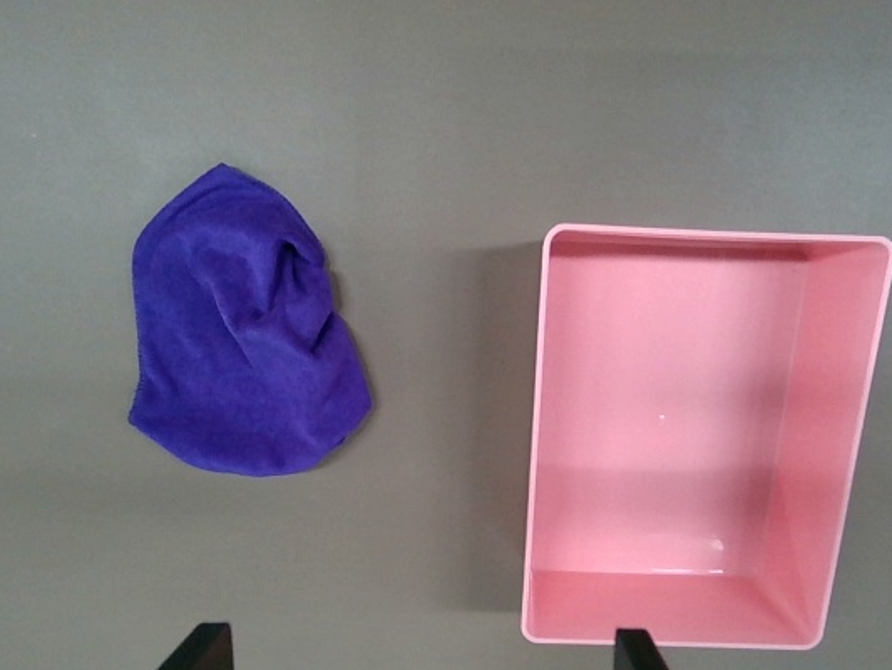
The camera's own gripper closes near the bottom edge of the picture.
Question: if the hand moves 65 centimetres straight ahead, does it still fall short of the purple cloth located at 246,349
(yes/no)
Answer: No.

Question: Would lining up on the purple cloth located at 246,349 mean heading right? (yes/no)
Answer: No.

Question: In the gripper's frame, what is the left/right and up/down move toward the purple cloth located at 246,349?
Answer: Left: 17.3 centimetres, then up: 6.2 centimetres.

